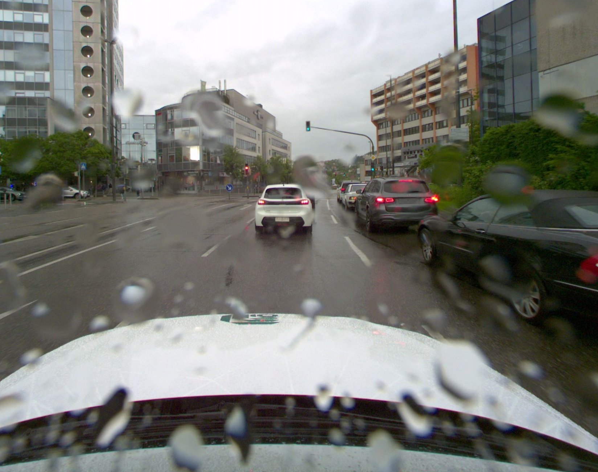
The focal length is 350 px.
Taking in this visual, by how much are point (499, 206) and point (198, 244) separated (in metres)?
5.94

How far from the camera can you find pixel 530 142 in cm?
1646

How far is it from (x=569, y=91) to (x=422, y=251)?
1503 centimetres

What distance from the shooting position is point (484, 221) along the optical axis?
5.28 metres

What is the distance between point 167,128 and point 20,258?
6135cm

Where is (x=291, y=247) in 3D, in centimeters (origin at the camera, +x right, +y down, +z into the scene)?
(-23, 23, 839)

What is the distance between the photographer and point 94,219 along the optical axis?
13.2 m

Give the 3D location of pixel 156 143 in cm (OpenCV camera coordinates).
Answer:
(-2785, -1757, 6349)

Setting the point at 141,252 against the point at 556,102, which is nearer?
the point at 141,252

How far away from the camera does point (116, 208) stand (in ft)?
62.8

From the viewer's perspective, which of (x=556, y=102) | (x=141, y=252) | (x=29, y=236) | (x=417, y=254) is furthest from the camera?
(x=556, y=102)

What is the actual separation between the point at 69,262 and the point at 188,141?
59.2 m

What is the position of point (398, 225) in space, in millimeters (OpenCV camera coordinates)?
(2606, -342, 10291)

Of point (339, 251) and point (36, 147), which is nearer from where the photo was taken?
point (339, 251)

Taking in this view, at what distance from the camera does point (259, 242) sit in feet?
33.3

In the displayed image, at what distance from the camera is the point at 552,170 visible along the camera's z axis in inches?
408

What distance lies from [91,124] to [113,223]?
53.9 metres

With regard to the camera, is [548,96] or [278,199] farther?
[548,96]

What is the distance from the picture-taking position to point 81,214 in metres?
15.5

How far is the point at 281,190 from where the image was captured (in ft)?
32.4

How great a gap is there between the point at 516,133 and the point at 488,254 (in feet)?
51.1

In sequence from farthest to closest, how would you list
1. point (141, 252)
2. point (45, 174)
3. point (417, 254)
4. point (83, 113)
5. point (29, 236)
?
point (83, 113) → point (45, 174) → point (29, 236) → point (417, 254) → point (141, 252)

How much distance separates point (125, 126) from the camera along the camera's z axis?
217 ft
